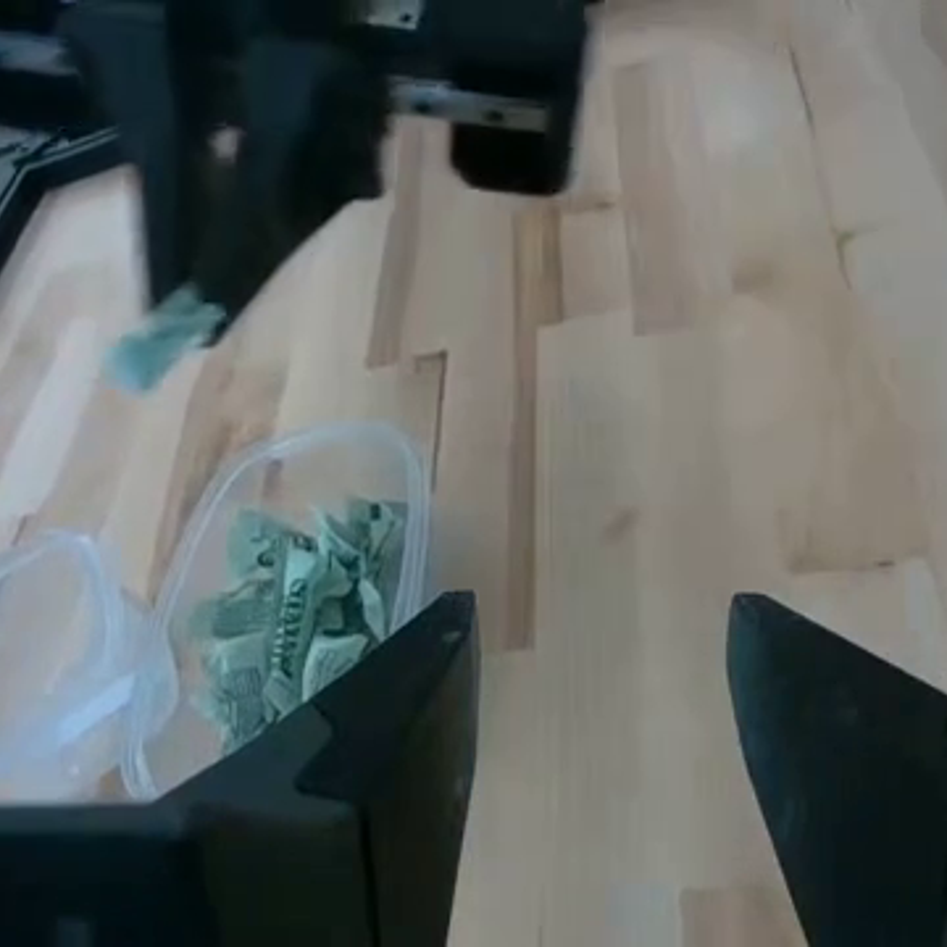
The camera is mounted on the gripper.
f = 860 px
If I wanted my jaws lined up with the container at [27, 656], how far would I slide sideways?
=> Left 23.3 cm
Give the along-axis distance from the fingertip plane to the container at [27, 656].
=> 22.8 cm
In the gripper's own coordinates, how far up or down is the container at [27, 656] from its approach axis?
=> Down 14.5 cm
